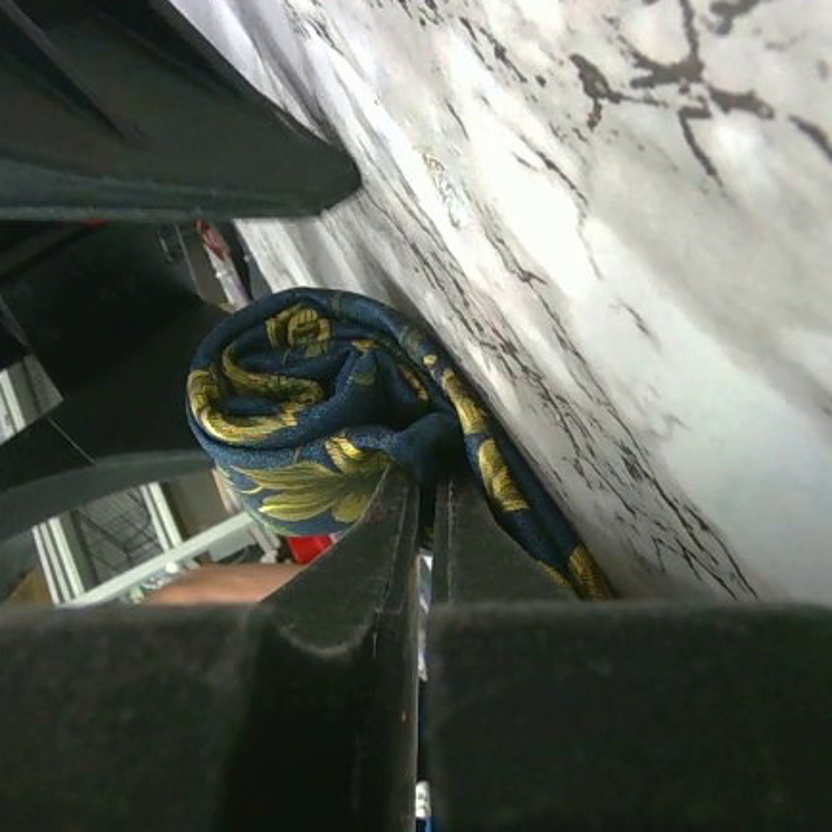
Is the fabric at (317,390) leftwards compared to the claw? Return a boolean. True
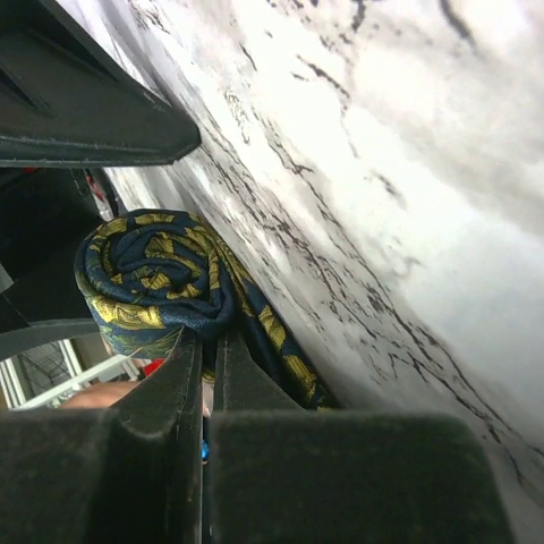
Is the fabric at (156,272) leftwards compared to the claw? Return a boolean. True
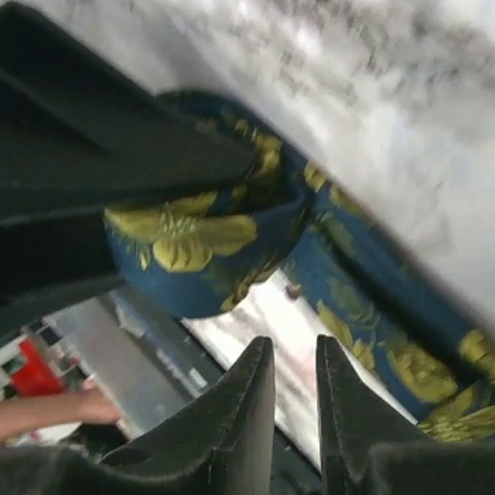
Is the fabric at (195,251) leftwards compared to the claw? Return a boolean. True
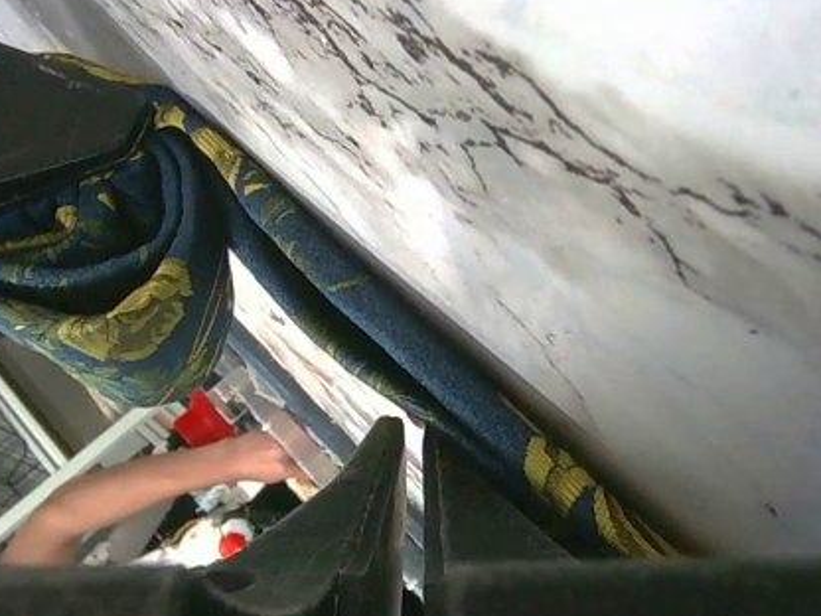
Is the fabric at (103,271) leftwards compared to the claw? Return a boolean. True
